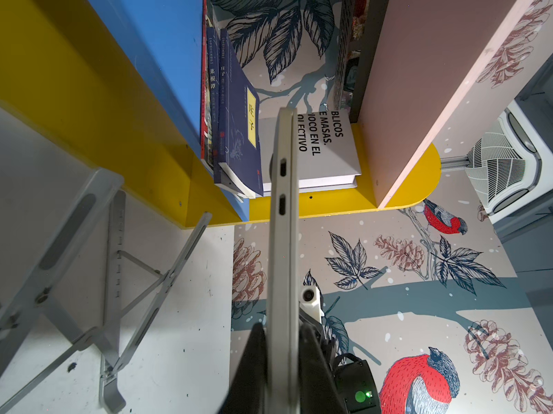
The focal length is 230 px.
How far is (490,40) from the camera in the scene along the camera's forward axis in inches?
6.53

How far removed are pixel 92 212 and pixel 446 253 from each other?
0.972 meters

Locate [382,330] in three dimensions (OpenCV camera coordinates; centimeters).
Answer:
(33.6, 36.7, 73.7)

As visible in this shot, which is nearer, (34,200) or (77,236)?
(77,236)

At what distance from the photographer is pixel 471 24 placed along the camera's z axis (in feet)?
0.592

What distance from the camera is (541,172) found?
1696mm

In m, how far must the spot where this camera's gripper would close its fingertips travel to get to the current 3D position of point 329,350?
0.297

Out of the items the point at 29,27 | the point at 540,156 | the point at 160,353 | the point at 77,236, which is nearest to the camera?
the point at 77,236

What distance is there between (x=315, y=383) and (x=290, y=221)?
4.6 cm

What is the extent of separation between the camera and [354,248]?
2.791 feet

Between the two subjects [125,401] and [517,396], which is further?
[517,396]

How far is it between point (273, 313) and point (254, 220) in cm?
39.3

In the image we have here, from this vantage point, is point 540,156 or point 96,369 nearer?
point 96,369

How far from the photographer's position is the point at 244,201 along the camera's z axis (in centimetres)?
43.5

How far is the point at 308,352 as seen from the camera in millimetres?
78

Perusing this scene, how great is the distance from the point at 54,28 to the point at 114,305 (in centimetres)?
29.2

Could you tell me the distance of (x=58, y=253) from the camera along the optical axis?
0.142 metres

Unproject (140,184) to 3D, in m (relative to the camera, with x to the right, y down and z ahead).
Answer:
(-0.204, -0.032, 0.358)

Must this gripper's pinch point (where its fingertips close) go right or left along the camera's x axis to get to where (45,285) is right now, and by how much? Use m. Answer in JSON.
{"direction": "left", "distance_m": 0.141}

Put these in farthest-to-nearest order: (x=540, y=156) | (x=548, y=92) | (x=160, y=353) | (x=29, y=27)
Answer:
(x=548, y=92), (x=540, y=156), (x=160, y=353), (x=29, y=27)

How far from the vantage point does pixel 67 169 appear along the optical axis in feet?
0.841

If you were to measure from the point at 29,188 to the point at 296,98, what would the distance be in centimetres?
62.8

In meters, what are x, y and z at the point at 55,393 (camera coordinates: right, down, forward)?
(-0.206, 0.162, 0.226)

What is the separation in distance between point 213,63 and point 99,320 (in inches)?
12.35

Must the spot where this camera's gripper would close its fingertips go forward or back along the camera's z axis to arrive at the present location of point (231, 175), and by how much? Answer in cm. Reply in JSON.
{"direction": "forward", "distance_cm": 19.4}

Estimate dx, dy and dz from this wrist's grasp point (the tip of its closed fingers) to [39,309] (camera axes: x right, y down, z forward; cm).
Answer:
(-14.8, 1.0, 5.2)

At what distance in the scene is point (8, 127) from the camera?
20.7 centimetres
